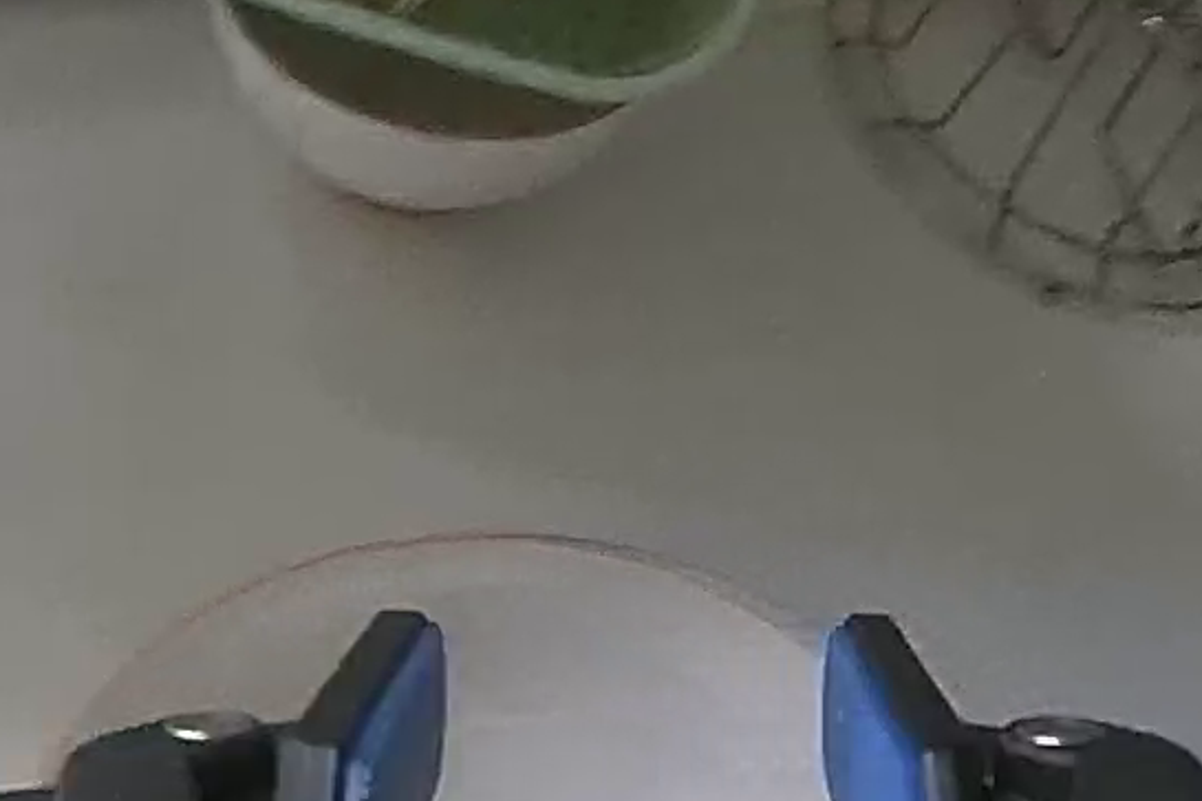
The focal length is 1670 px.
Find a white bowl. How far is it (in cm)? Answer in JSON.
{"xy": [391, 164], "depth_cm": 37.4}
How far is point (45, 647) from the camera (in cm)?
32.7
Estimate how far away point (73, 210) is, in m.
0.396
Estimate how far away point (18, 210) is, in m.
0.392
